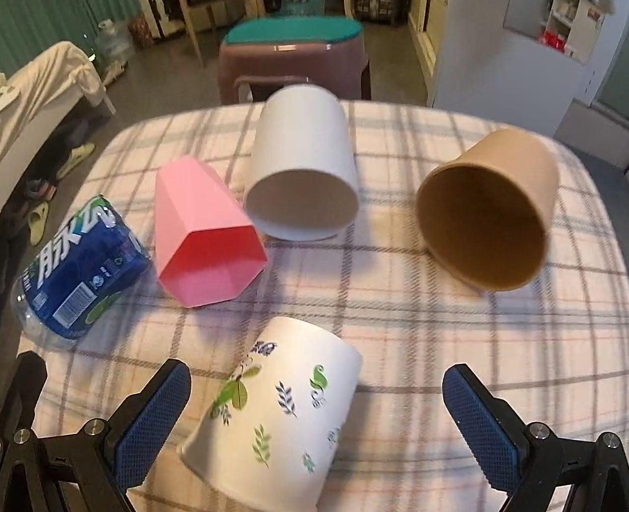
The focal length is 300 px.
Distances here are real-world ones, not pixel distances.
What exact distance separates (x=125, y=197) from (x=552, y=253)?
0.387 meters

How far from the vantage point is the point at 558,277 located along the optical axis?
0.597ft

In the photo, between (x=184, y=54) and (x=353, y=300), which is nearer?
(x=353, y=300)

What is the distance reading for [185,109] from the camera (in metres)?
1.221

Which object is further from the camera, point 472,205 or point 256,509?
point 472,205

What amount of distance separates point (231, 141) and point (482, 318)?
262 millimetres

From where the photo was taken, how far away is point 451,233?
0.199 metres

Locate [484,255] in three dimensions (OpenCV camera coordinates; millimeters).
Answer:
(120, -2, 190)

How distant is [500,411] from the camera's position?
6.8 centimetres

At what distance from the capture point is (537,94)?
83.3 centimetres

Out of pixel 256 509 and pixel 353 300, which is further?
pixel 353 300

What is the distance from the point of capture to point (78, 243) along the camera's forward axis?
152 mm

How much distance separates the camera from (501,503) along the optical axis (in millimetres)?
112

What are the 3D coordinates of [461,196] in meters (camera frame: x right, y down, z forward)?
(0.109, -0.046, 0.205)

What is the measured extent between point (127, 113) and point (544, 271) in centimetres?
183.2

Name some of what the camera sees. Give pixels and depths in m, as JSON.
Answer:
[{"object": "leaf cup", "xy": [279, 408], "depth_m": 0.106}]

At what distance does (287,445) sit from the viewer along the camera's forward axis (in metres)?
0.099

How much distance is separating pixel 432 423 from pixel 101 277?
0.742 ft
